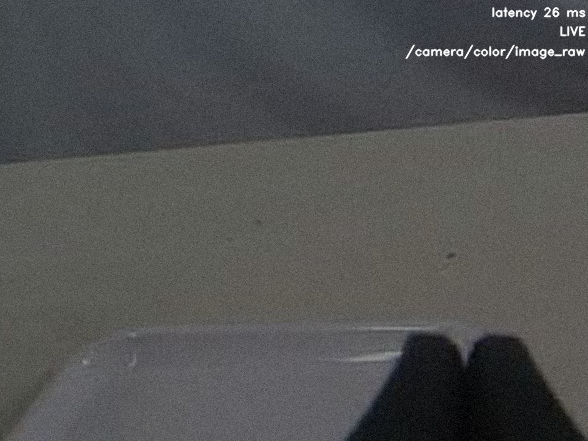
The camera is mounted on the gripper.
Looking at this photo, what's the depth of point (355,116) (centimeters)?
132.3

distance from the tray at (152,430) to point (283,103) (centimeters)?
88.2

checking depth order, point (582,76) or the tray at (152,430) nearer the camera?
tray at (152,430)

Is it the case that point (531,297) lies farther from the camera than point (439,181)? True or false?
false

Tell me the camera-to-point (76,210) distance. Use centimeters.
70.8

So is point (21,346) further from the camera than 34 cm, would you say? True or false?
true

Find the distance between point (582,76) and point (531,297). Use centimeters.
78.3

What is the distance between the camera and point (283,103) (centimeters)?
133.4

